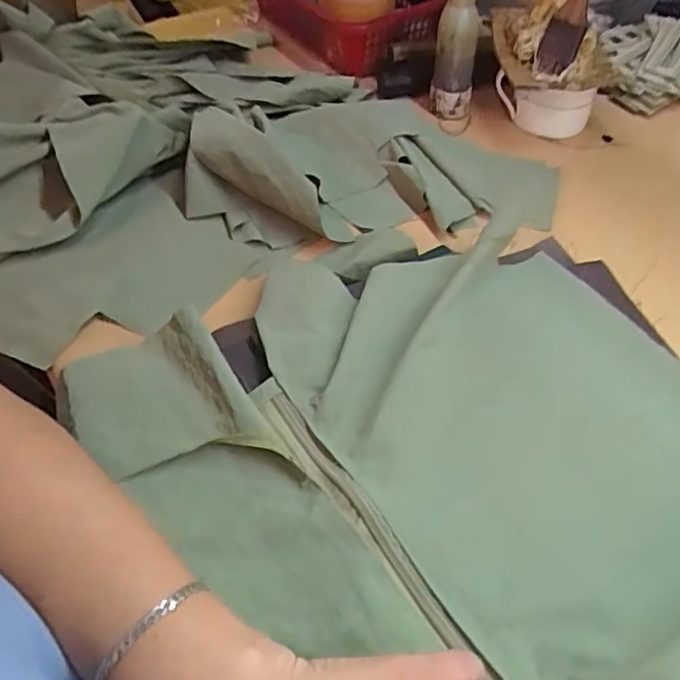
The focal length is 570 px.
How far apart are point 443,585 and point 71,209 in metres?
0.405

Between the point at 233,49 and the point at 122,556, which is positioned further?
the point at 233,49

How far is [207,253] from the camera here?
19.85 inches

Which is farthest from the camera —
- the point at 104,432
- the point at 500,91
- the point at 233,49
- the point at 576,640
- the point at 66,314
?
the point at 233,49

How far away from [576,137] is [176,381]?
19.48 inches

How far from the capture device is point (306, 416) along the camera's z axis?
0.365 m

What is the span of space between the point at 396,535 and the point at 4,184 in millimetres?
441

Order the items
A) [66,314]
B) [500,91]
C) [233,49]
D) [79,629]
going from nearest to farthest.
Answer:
[79,629] → [66,314] → [500,91] → [233,49]

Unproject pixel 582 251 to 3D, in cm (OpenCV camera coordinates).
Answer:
(21.5, -7.8, 48.9)

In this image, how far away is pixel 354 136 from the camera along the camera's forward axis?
1.894 ft

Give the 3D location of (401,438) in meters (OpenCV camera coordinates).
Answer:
(0.039, 0.061, 0.348)

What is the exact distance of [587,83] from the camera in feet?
1.806

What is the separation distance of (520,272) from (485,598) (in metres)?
0.284

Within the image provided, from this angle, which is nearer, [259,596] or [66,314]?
[259,596]

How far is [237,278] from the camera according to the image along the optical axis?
487mm

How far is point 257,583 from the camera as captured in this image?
0.306 meters

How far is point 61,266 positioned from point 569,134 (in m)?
0.522

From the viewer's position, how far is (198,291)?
0.477 metres

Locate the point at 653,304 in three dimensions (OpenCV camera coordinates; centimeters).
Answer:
(26.2, -3.0, 45.1)

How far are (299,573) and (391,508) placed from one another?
61mm

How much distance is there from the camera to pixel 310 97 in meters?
0.615

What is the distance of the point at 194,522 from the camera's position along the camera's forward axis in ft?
1.081
